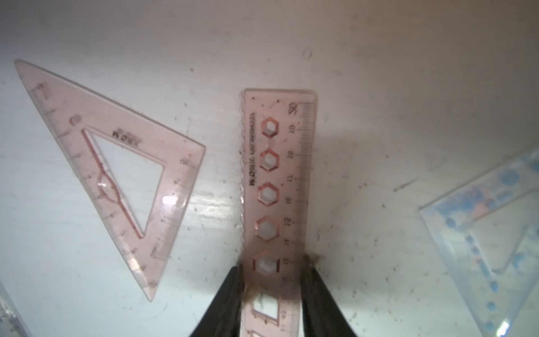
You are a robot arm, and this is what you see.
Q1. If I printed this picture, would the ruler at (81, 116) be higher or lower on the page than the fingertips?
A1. In the picture, the ruler at (81, 116) appears higher than the fingertips.

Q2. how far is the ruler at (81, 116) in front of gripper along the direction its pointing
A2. About 0.013 meters.

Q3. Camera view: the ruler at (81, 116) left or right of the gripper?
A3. I'd say left.

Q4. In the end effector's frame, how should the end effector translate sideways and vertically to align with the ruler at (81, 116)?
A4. Shift 0.076 meters to the left and 0.071 meters up.

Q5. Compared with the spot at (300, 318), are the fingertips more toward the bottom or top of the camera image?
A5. The fingertips are nearer the top of the camera image than the spot at (300, 318).

